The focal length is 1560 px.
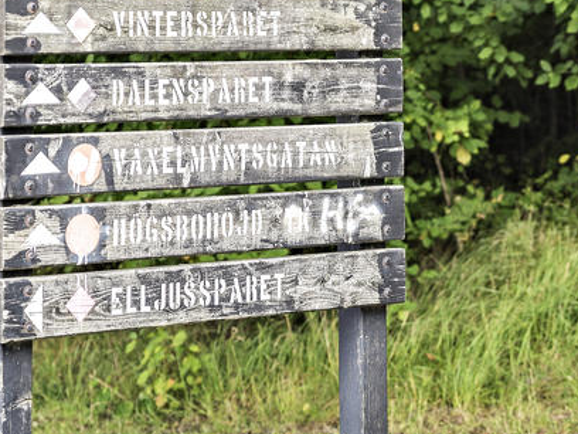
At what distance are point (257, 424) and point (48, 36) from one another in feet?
15.7

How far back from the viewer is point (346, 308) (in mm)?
4854

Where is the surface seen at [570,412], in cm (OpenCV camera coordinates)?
(151, 105, 829)

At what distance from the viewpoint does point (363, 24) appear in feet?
16.0

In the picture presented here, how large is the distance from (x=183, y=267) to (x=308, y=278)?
440 mm

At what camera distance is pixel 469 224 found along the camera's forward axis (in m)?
10.1

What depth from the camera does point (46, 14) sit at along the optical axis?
13.9ft

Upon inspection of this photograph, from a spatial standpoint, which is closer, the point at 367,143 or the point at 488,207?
the point at 367,143

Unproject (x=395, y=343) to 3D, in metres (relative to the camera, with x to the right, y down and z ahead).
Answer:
(0.62, 0.73, 8.98)

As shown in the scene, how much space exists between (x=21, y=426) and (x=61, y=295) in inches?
14.3

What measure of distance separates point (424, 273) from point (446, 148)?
4.52ft

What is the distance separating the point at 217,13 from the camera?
4.54 metres

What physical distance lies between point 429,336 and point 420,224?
1.25 meters

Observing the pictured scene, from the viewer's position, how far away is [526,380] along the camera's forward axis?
342 inches

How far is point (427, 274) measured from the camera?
9686mm

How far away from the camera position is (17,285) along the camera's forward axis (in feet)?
13.7

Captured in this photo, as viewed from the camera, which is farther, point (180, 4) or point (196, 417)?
point (196, 417)

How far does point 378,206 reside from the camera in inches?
192

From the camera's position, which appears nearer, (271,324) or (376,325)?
(376,325)

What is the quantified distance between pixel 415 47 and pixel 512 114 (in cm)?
77

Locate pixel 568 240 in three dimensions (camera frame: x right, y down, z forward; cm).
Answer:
(174, 14, 961)
